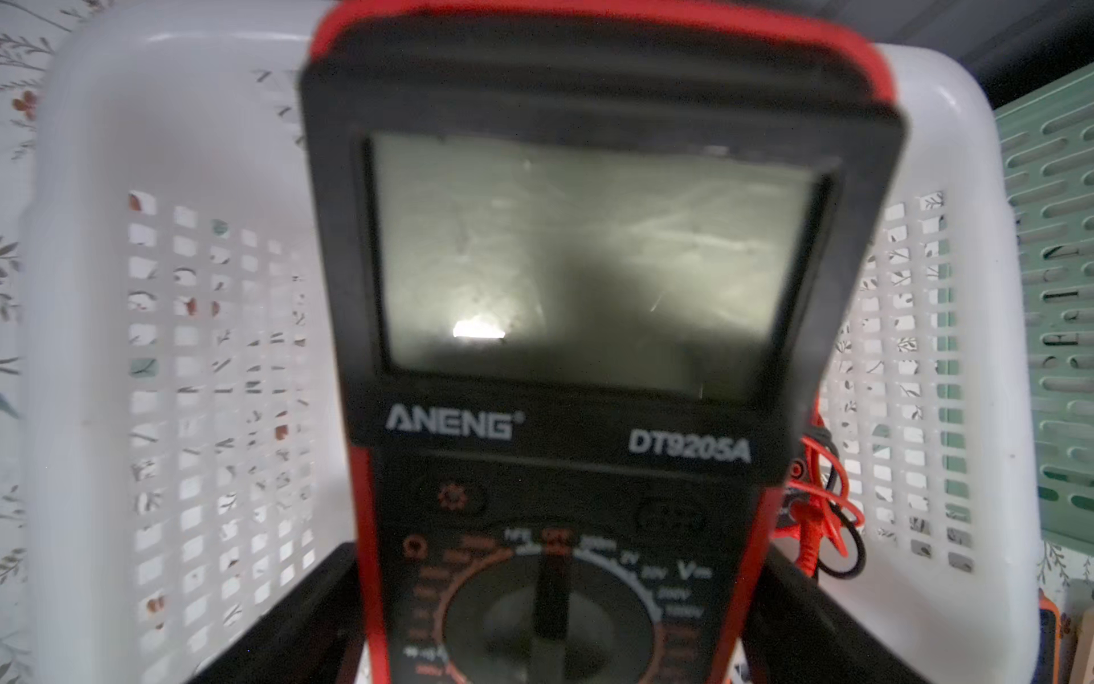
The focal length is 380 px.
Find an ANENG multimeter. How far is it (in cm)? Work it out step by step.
Location: (601, 179)
Edges: (335, 342), (832, 342)
Span in the image = 832 − 335 = 497 px
Actual span ≈ 7.6 cm
Distance from the camera = focal length × actual span ÷ span in the image = 380 × 7.6 ÷ 497 = 5.8 cm
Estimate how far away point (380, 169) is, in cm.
5.3
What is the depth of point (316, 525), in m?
0.198
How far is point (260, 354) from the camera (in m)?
0.168
